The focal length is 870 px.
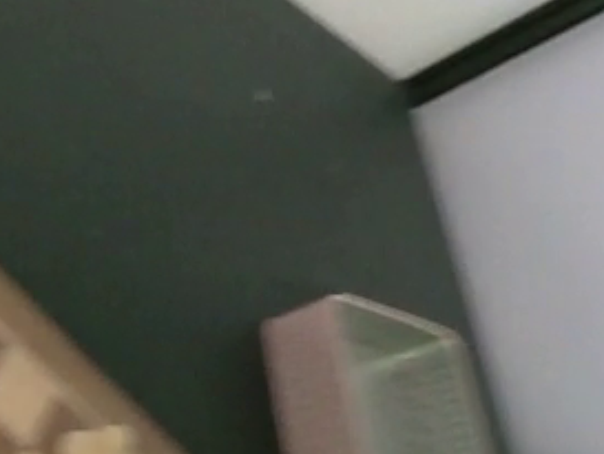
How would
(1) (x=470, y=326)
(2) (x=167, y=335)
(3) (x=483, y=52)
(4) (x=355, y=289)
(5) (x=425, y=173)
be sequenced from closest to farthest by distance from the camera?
(2) (x=167, y=335) < (4) (x=355, y=289) < (1) (x=470, y=326) < (5) (x=425, y=173) < (3) (x=483, y=52)

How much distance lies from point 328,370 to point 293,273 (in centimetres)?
10.9

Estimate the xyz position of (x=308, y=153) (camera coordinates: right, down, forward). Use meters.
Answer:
(0.004, -0.058, 0.704)

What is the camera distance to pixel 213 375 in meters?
0.486

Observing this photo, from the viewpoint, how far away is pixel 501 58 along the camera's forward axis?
3.204 ft

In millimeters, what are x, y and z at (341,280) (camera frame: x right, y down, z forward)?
(29, 40, 664)

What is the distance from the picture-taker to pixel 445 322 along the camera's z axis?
80.4cm

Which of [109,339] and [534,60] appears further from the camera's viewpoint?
[534,60]

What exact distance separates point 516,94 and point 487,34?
0.241ft

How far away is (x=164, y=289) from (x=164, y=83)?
156mm

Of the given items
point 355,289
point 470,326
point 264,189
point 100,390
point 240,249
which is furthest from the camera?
point 470,326

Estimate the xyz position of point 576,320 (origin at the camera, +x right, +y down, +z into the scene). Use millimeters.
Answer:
(263, 90, 866)

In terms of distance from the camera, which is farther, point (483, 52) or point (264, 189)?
point (483, 52)

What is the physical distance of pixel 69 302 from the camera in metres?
0.413

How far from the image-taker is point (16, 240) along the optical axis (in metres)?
0.400

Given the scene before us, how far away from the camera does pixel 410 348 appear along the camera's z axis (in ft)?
2.170

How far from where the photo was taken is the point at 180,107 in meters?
0.572

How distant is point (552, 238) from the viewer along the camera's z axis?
0.902 metres

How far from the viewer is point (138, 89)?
0.537 m

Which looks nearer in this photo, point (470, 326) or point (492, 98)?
point (470, 326)

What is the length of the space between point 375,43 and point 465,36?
103 mm

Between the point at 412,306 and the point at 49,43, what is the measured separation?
1.316ft

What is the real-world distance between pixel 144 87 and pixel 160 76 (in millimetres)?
24
